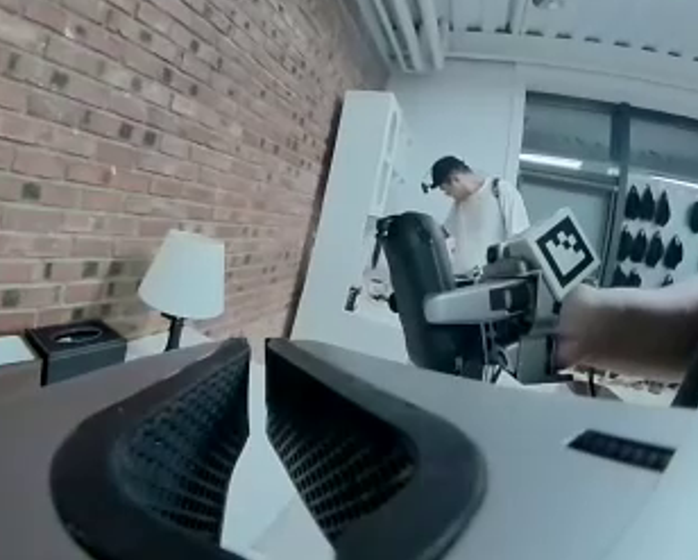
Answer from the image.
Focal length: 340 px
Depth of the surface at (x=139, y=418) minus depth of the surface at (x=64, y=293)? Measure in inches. Around -22.5in.
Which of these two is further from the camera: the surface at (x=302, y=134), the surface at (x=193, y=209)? The surface at (x=302, y=134).
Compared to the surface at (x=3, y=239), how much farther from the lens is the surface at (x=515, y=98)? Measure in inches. Around 81.0in.
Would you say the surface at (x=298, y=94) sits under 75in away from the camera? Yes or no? Yes.
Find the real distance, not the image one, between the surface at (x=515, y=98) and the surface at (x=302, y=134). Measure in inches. Around 80.0in.
